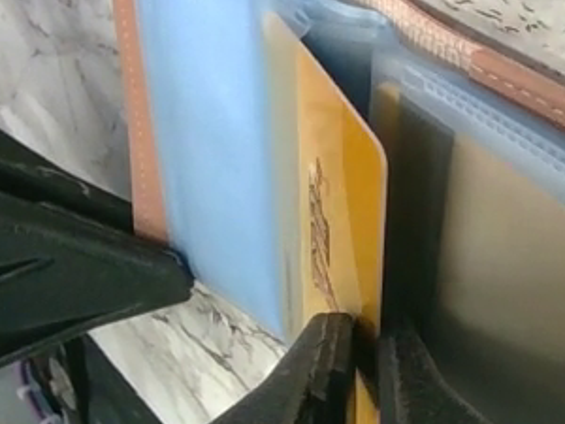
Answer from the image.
Q1. Compute the depth of pixel <36, 8> in camera coordinates.
A1. 29.3 centimeters.

Q2. Please compare pixel <462, 255> and pixel <532, 31> and say which is nearer to the camera.
A2. Pixel <532, 31>.

Q3. how far away is pixel <298, 309> from pixel <532, 31>
A3. 9.3 centimeters.

Q4. Who's farther from the camera here, pixel <172, 332> or pixel <14, 276>?
A4. Pixel <172, 332>.

